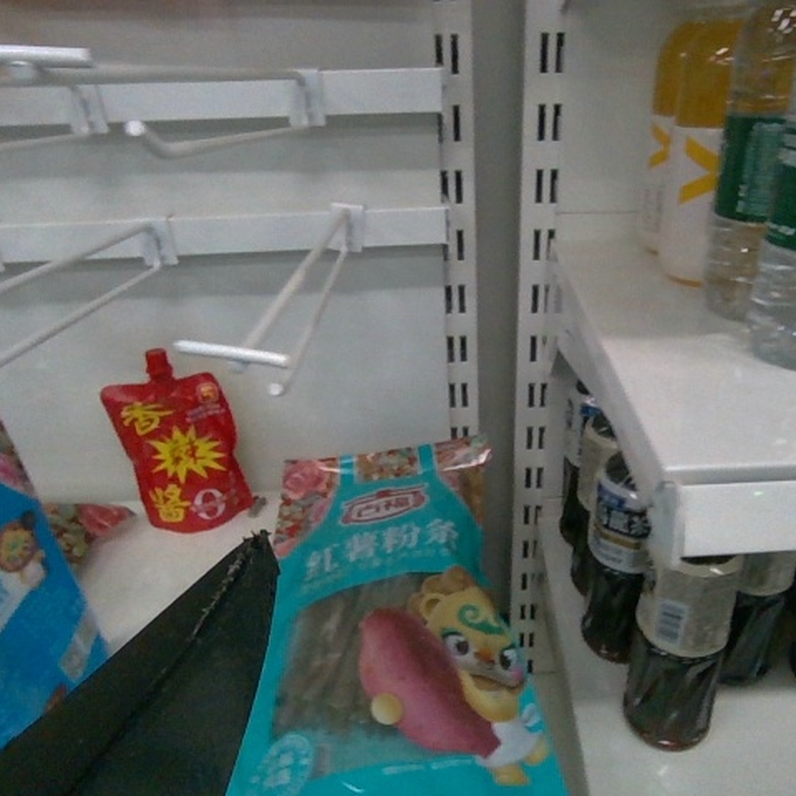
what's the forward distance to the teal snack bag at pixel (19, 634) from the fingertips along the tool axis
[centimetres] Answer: Around 19.5 cm forward.
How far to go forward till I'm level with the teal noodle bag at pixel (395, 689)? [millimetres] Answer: Looks like 189 mm.
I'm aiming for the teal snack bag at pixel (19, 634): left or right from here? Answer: Left, I think.
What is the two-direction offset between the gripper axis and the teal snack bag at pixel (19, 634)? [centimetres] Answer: The gripper should go 28.0 cm left and 23.9 cm down.
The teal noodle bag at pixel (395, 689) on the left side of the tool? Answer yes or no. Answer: Yes.
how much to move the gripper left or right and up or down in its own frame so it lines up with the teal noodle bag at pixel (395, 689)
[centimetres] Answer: Go 6.1 cm left and 28.1 cm down.
